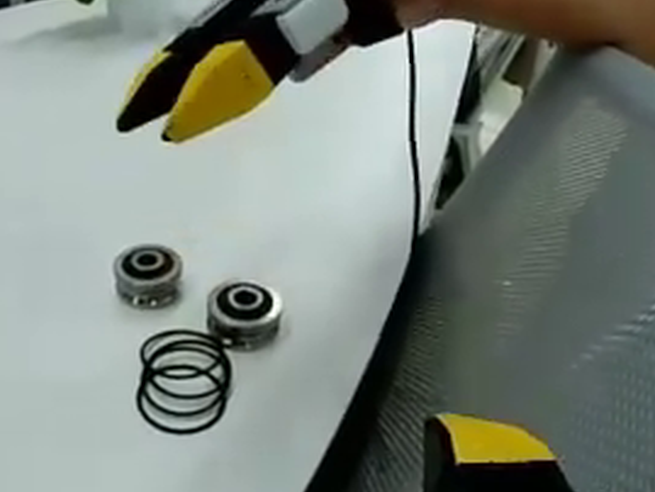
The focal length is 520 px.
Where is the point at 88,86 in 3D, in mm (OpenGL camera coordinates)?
(-304, 206, -591)

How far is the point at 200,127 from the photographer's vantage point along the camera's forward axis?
0.210 meters

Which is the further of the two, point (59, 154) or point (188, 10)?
point (188, 10)

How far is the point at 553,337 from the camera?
0.651 ft

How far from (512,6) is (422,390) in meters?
0.232

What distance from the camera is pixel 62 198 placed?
14.50 inches

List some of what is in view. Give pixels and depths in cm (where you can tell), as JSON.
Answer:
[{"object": "rings", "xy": [183, 381]}, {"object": "wheels", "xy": [152, 278], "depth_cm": 28.2}]

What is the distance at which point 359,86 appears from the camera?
677mm

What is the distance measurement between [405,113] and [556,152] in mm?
340

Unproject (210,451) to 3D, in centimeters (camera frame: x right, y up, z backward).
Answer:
(-4.9, -9.5, -22.0)

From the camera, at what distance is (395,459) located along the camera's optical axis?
23.3 cm

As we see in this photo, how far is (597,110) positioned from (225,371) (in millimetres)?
252

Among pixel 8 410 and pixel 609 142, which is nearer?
pixel 8 410

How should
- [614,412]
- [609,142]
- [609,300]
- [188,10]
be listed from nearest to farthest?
[614,412] < [609,300] < [609,142] < [188,10]

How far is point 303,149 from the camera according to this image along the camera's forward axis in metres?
0.493

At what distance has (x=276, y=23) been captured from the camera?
20.3cm

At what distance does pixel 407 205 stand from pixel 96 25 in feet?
2.701

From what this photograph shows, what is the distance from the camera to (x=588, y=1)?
0.277 meters
